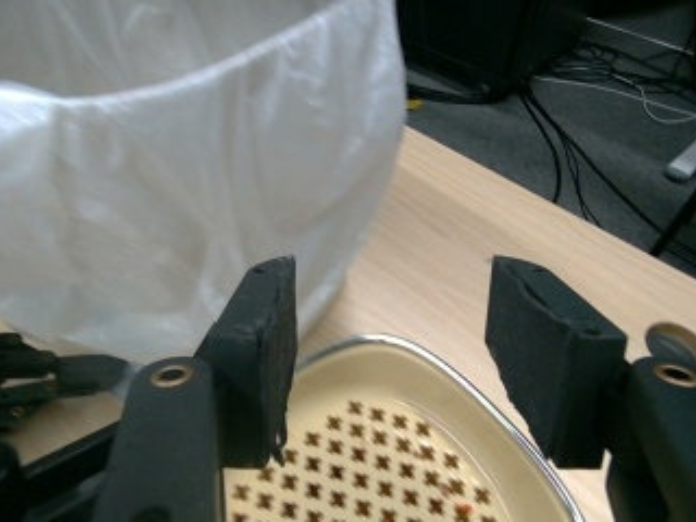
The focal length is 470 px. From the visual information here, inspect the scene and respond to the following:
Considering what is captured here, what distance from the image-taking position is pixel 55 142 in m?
0.156

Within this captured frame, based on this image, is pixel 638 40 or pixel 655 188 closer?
pixel 655 188

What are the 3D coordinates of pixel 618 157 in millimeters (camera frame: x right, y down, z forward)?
(886, -339, 1532)

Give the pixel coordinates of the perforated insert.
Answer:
[370, 457]

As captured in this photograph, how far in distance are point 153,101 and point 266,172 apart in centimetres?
5.6

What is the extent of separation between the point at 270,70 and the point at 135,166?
6.1cm

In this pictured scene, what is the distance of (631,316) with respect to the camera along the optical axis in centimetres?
39.0

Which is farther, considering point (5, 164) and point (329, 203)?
point (329, 203)

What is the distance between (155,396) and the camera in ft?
0.204

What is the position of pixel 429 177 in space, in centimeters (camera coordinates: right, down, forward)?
(8.6, -8.9, 50.1)

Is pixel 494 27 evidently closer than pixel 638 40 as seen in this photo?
Yes

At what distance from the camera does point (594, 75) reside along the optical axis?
73.40 inches

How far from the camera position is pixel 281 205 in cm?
21.7

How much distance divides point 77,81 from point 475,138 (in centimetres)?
145.3

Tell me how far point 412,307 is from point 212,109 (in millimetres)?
262

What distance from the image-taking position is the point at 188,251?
21.0cm

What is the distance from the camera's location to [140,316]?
24.5cm

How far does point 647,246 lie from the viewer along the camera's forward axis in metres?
1.292
